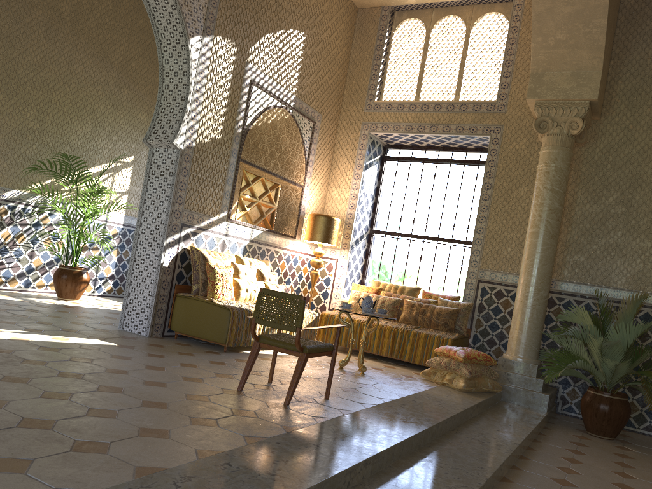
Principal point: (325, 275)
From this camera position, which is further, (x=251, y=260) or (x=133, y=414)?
(x=251, y=260)

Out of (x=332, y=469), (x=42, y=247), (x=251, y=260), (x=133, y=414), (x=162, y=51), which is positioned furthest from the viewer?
(x=42, y=247)

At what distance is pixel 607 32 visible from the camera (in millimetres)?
9640

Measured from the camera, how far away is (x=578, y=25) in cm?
966

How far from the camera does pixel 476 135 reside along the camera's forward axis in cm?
1198

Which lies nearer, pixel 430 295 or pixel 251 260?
pixel 251 260

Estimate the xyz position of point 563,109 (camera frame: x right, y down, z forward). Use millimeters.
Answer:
(4316, -3016, 10233)

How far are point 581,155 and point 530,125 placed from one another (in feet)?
3.90

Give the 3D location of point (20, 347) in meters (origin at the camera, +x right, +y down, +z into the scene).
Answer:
(-3.66, 0.86, 6.74)

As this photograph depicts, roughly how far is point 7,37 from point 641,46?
12483 mm

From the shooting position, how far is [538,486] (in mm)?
5997

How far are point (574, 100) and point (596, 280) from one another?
336 centimetres

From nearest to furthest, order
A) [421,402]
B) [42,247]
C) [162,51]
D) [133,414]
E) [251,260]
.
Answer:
1. [133,414]
2. [421,402]
3. [162,51]
4. [251,260]
5. [42,247]

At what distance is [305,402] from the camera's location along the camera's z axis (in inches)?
255

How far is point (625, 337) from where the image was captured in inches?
353

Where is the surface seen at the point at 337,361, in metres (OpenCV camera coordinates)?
(0.20, 1.54, 10.07)

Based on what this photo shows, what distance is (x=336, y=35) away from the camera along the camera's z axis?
42.3 feet

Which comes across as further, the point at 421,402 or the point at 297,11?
the point at 297,11

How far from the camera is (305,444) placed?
486 centimetres

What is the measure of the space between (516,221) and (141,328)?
24.6ft

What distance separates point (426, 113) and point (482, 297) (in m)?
4.30

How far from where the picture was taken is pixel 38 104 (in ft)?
40.2

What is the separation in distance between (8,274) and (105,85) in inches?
198
